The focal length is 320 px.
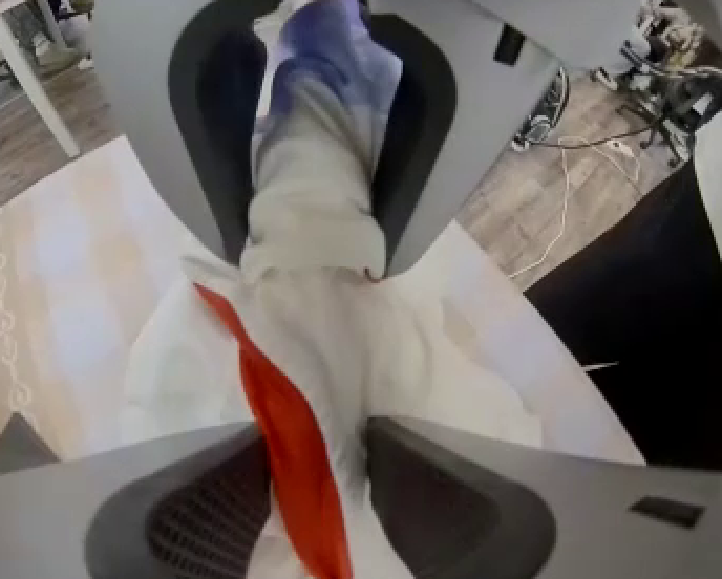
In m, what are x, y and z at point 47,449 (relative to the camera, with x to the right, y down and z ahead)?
(-0.161, 0.090, 0.110)

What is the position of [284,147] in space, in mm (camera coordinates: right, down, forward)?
(-23, -45, 92)

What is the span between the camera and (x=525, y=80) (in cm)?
7.6

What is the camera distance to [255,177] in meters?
0.106

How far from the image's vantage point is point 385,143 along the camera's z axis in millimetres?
110

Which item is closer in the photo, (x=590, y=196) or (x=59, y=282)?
(x=59, y=282)

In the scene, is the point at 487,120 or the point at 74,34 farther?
the point at 74,34

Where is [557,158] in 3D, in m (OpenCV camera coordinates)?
(1.069, -0.677, 1.515)

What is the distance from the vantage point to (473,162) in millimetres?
98

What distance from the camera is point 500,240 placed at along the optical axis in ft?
4.060

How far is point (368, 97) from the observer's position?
3.85 inches

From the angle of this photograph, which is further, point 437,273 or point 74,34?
point 74,34

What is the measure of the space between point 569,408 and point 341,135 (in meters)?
0.209

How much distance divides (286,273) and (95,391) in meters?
0.135

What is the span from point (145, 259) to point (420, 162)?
160 mm

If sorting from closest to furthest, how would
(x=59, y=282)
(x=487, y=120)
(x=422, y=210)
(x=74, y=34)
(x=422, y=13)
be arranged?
(x=422, y=13) → (x=487, y=120) → (x=422, y=210) → (x=59, y=282) → (x=74, y=34)

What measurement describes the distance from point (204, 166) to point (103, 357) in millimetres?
126

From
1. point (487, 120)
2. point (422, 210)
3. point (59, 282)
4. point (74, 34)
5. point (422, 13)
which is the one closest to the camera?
point (422, 13)

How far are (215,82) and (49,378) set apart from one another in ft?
0.586

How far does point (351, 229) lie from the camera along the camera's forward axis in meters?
0.107

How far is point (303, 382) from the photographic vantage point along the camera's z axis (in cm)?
9.0

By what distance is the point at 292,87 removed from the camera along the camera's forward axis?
8.9 centimetres

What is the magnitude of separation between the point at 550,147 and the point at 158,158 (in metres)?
1.959
